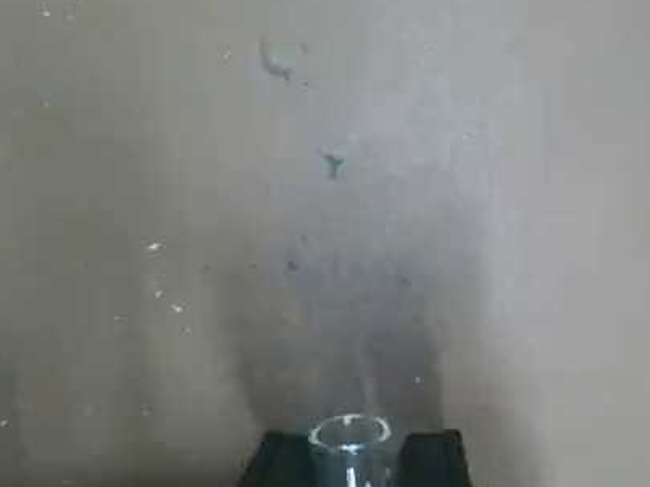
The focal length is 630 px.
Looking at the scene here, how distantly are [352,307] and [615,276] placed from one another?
0.258 ft

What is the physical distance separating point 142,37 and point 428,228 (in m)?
0.103

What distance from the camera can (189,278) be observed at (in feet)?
0.623

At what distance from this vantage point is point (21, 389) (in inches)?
7.61

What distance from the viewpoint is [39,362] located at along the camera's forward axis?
7.61 inches

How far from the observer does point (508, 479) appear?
0.575ft

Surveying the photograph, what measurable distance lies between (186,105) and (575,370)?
0.458 ft

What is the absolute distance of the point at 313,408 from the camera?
0.601ft

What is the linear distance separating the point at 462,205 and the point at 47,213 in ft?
0.403

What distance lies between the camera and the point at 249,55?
0.192 m

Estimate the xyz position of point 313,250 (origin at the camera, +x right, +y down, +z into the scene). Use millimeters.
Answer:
(-3, 2, 186)

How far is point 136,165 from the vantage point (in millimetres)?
194

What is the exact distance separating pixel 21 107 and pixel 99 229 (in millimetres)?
44

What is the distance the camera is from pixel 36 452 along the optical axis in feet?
0.629

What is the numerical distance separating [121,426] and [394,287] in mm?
90

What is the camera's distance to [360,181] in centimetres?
18.6

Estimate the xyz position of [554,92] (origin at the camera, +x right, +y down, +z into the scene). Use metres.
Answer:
(0.068, -0.045, 0.181)

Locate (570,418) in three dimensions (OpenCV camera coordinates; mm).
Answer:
(72, 52, 174)
